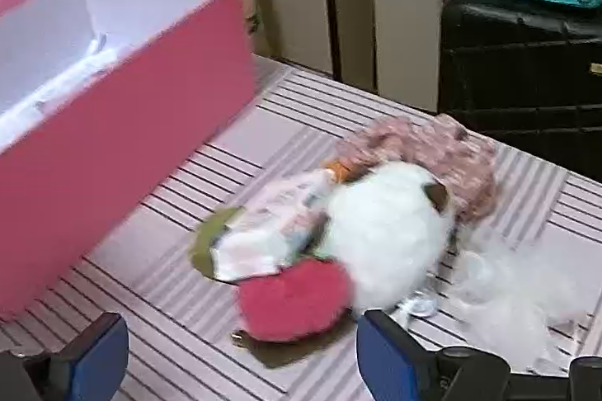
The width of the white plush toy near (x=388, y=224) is seven centimetres.
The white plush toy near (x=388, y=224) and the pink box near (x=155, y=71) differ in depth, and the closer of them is the white plush toy.
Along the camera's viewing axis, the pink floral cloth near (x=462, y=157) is thirty-five centimetres out.
